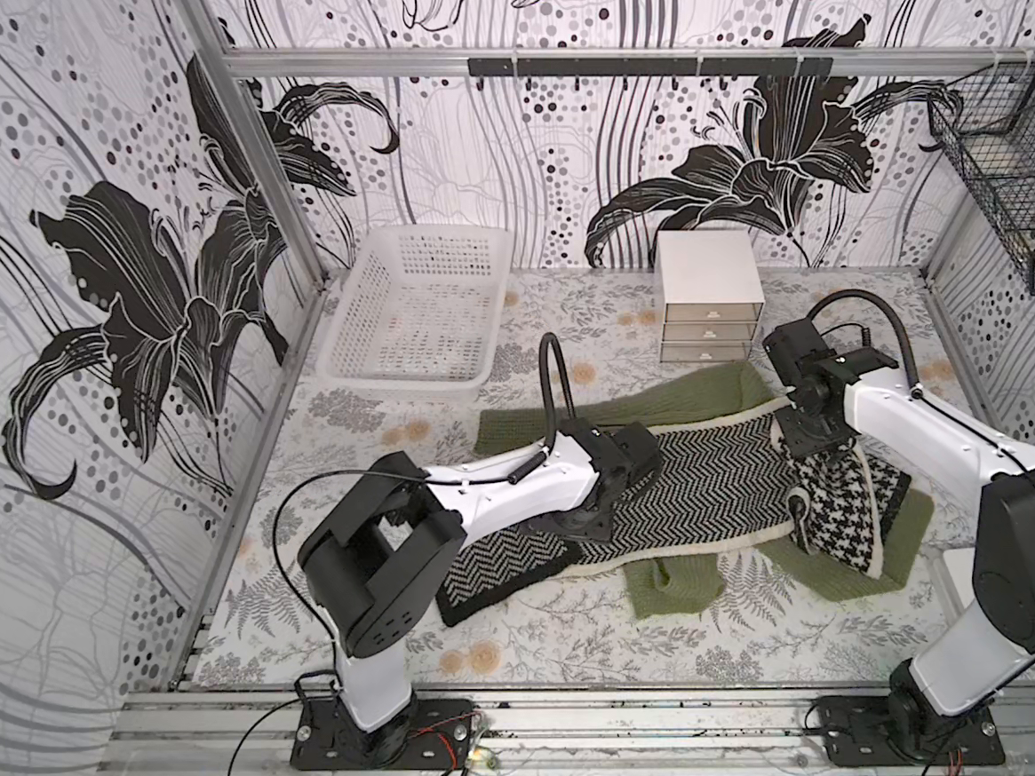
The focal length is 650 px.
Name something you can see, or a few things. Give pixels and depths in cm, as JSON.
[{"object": "white plastic perforated basket", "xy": [412, 306], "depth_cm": 116.9}, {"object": "aluminium base rail", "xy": [1030, 725], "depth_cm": 76.4}]
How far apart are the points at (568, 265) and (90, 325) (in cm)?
75.4
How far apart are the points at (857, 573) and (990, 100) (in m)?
0.723
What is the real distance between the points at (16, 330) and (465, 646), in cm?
59.3
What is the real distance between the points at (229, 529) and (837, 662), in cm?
86.9
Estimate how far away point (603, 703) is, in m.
0.783
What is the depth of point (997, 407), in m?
1.086
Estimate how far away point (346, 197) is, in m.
1.139
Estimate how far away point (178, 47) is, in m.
0.859
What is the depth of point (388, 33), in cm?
92.1
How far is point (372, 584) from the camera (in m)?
0.467
